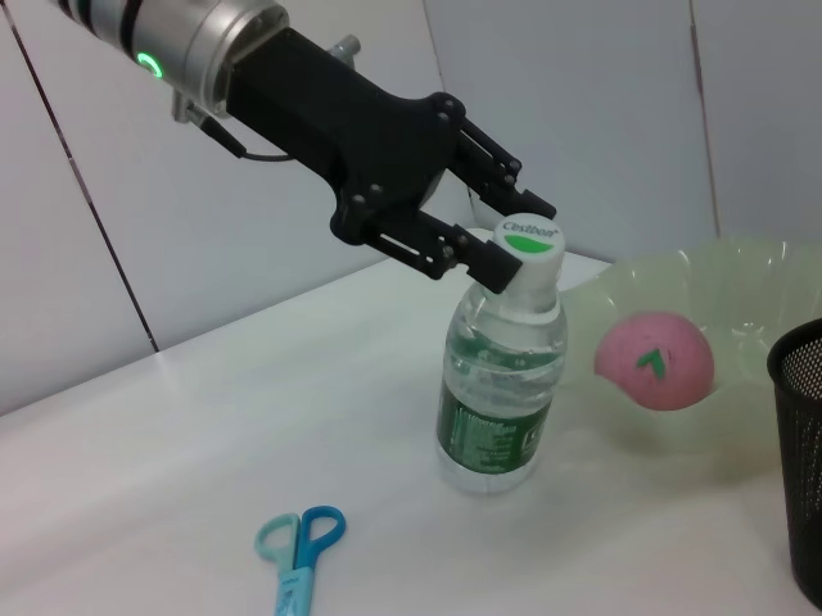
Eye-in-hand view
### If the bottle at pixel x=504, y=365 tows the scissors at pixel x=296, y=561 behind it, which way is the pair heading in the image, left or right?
right

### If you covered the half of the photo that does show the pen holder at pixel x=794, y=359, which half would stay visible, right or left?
left

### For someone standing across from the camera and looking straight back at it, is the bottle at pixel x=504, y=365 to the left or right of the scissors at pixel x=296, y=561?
left

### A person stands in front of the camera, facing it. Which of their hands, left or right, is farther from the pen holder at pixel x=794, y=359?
right

